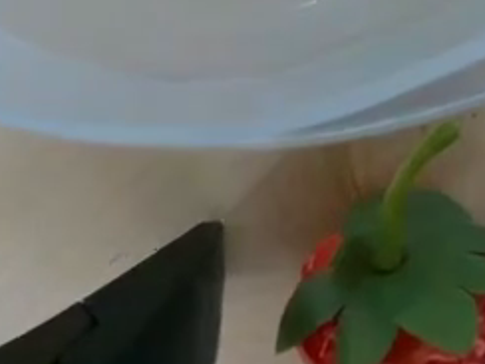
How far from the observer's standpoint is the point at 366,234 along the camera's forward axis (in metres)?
0.098

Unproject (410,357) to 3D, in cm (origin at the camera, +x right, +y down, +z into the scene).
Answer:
(2.3, 2.4, 8.8)

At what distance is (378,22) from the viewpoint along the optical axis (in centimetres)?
9.9

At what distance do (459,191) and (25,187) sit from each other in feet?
0.241

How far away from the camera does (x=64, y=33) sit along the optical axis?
0.343 feet

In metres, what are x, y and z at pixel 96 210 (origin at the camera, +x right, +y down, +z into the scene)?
(-0.025, 0.005, 0.112)

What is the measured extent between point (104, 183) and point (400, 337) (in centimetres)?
5.4

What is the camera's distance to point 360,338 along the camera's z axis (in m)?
0.088

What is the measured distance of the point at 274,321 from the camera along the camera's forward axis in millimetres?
115

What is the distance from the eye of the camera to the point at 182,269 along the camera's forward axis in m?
0.085

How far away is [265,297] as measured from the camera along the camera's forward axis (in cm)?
11.4

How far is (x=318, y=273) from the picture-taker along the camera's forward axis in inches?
3.94

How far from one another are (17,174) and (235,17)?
0.046 metres

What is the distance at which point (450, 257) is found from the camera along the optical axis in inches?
3.61

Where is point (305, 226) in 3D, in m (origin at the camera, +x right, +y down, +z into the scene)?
(0.011, 0.007, 0.110)

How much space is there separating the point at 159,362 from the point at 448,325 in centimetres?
3.7
